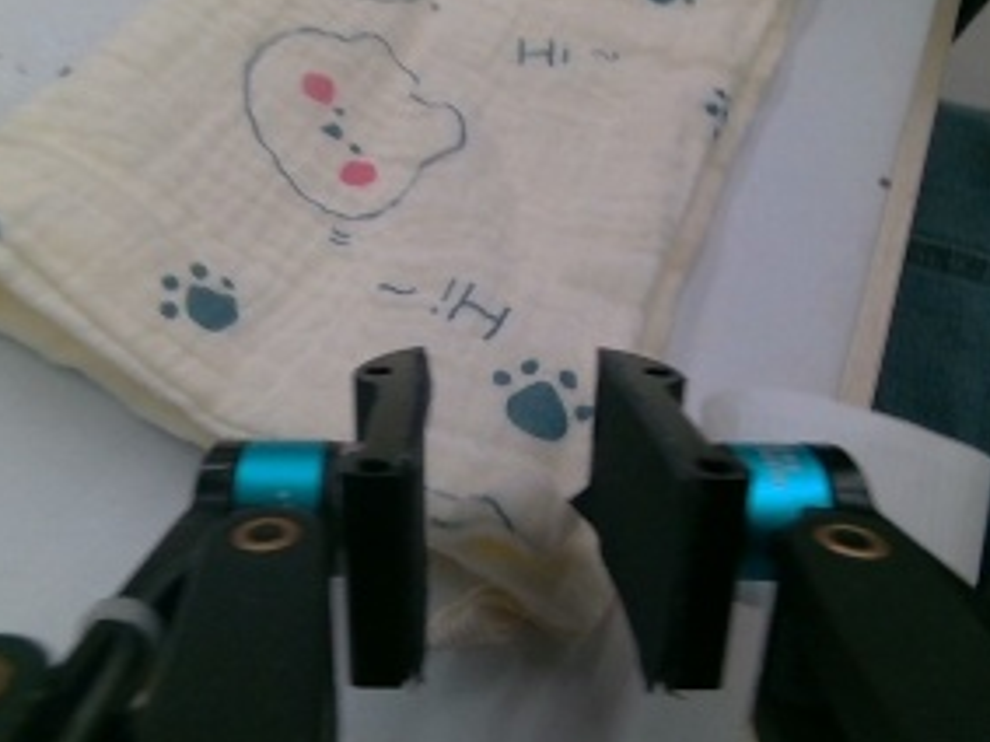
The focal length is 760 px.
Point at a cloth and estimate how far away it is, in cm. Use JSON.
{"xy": [372, 159], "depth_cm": 17.8}
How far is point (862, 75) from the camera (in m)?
0.205
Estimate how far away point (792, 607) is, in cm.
6.8
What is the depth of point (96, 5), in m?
0.215
